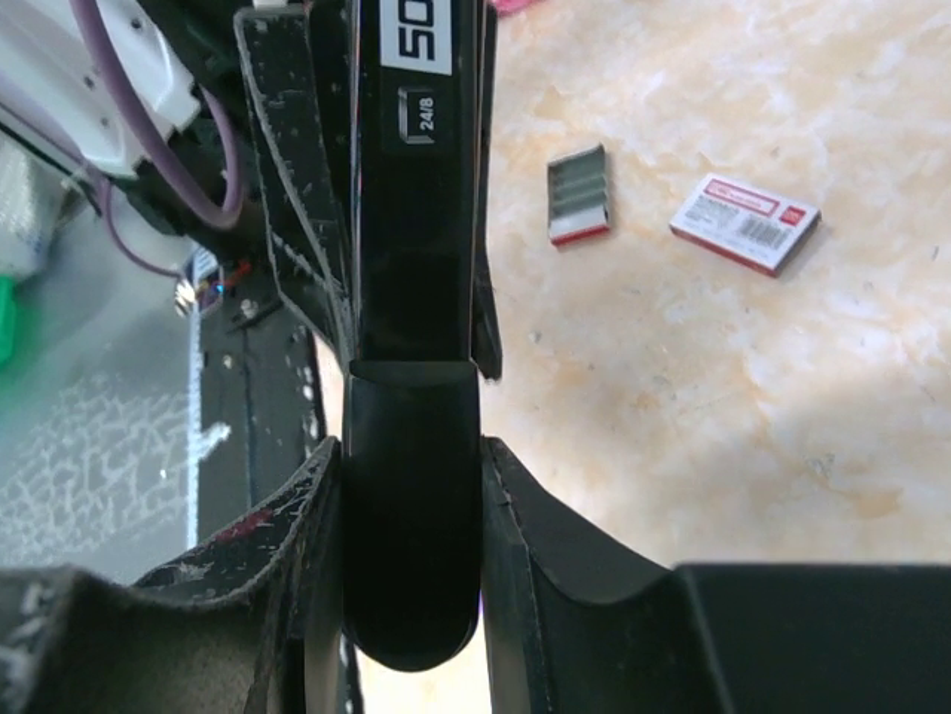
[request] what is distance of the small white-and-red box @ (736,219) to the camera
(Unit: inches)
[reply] 13.9 inches
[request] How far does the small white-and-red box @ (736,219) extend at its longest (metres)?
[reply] 0.069 metres
